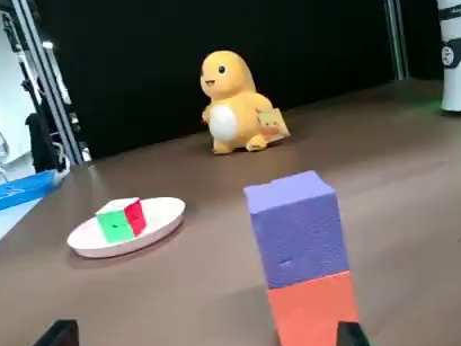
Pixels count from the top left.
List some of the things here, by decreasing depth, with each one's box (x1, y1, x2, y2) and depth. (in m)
1. yellow dinosaur toy: [201, 51, 275, 154]; 0.992 m
2. white plate: [68, 197, 185, 258]; 0.693 m
3. red and green cube: [96, 198, 147, 242]; 0.632 m
4. purple cube: [245, 171, 349, 289]; 0.296 m

